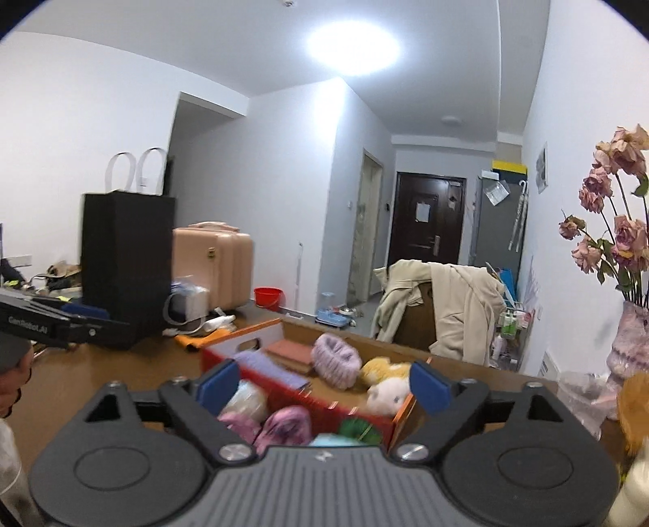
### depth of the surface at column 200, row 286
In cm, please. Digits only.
80.7

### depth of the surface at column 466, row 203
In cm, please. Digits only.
423.7

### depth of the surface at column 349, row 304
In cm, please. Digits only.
417.8

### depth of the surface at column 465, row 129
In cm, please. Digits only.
344.7

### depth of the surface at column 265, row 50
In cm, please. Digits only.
214.2

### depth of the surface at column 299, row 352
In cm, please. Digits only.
57.8

